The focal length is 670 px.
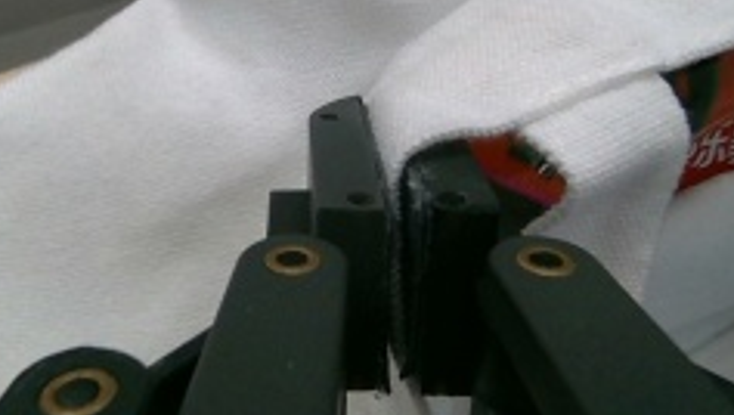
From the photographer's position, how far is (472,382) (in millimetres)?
90

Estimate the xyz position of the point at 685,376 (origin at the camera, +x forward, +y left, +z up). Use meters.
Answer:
(0.062, -0.028, -0.014)

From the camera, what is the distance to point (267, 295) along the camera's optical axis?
0.071 metres

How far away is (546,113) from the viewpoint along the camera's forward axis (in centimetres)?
10.1

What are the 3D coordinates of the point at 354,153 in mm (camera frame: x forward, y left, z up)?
(98, 2, 8)

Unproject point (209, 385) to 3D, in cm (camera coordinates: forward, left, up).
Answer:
(5.9, 1.4, -1.5)

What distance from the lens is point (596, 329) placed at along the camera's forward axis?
0.068m

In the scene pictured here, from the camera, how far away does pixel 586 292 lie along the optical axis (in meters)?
0.073

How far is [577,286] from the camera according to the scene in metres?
0.074

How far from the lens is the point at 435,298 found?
0.087 metres

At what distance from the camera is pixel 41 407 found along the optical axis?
5.7 cm

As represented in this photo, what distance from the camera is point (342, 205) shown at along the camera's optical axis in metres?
0.085
